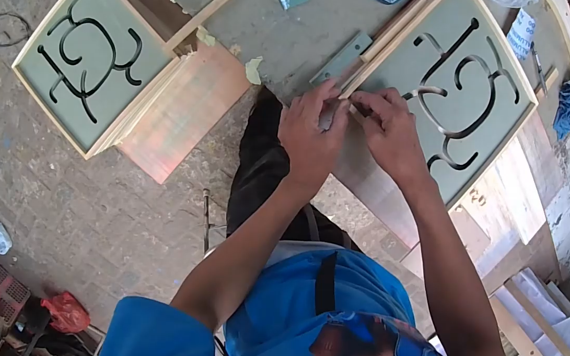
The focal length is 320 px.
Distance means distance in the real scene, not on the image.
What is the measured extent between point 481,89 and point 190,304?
21.53 inches

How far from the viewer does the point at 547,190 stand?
57.2 cm

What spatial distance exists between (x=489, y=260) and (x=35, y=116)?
1.639 meters

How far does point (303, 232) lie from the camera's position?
526 mm

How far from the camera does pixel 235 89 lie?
801mm

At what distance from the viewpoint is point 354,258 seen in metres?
0.493

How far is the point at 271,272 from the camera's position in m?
0.420

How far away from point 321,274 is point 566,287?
2.736 metres

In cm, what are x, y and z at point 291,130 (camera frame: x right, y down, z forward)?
(0.8, -6.2, 41.2)

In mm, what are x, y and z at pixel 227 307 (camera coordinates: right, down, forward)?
(-71, 163, 375)

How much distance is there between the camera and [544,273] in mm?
1751

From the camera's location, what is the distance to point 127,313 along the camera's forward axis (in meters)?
0.270

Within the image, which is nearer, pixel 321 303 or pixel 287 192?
pixel 321 303

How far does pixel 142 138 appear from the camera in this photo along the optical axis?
790mm

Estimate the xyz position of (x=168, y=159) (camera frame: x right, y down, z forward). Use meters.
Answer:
(-0.313, -0.048, 0.828)

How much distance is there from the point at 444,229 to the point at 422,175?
0.230 ft

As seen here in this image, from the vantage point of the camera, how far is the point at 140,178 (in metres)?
1.229

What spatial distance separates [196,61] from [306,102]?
0.471 meters

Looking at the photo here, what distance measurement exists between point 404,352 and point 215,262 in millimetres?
235
